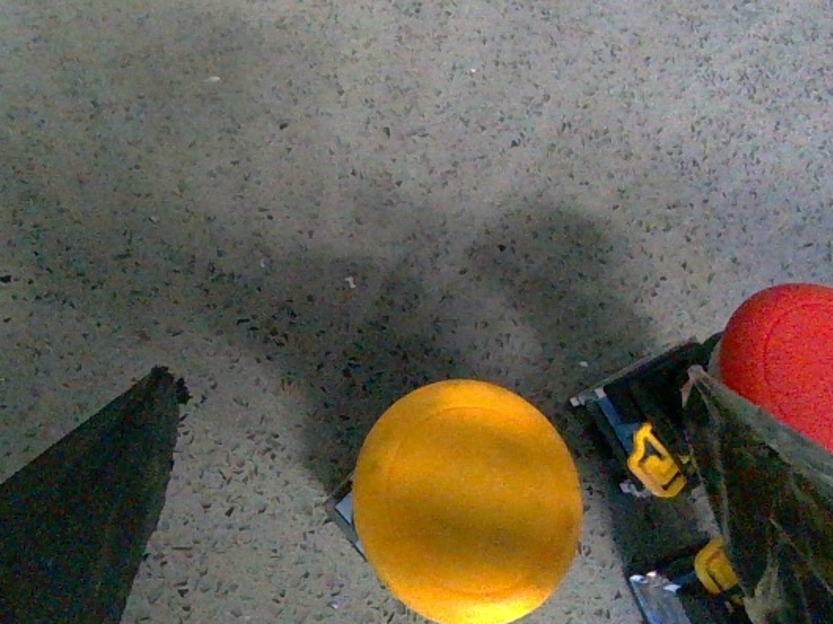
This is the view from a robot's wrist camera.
[request] If the yellow button at (466, 500) were pushed straight away from the red-capped button at (807, 365), which way would it move from the camera's view, left or right?
[reply] left
[request] If the red-capped button at (807, 365) were nudged slightly to the right in the image, would the gap between it and the yellow button at (466, 500) in the photo shrink?
[reply] no
[request] After mirroring the image left-to-right, which would appear higher, the red-capped button at (807, 365) or the yellow button at (466, 500)?
[reply] the red-capped button
